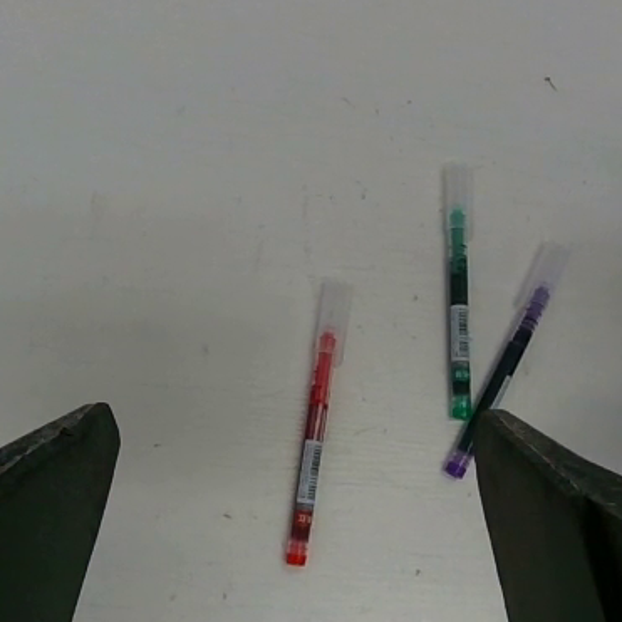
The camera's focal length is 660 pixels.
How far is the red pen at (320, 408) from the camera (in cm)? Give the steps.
Actual size ≈ 14.2 cm
Opposite edges: (299, 566), (337, 282)
Size in the image = √((337 - 299)² + (566 - 282)²) = 287 px
Distance from the camera = focal length × actual size / size in the image = 660 × 14.2 / 287 = 32.7 cm
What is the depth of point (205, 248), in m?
0.34
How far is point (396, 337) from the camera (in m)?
0.34
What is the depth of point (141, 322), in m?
0.33
